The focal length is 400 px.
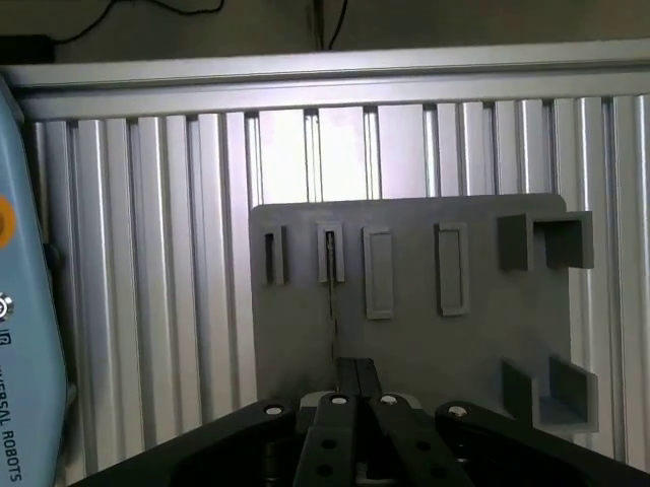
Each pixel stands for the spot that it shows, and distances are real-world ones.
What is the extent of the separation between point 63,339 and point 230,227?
13.5 centimetres

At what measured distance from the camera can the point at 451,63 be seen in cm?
26.4

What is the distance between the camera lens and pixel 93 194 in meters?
0.27

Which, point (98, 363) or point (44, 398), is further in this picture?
point (98, 363)

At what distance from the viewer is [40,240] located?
9.16 inches

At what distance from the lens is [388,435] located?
9.0cm

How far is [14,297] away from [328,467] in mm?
234

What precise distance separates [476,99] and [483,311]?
0.14 meters

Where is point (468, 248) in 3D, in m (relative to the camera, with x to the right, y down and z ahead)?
(0.094, 0.000, 0.258)

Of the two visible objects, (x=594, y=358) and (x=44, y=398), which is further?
(x=594, y=358)

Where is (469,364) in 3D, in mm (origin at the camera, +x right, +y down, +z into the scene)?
(95, 76, 259)

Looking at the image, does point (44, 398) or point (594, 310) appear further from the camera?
point (594, 310)

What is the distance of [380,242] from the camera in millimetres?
251

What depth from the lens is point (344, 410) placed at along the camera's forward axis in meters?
0.10

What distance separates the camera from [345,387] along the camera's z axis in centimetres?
12.3

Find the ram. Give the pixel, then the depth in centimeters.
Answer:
(331,295), 25.6 centimeters

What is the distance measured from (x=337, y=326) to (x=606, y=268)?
0.19 meters

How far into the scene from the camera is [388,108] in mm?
266
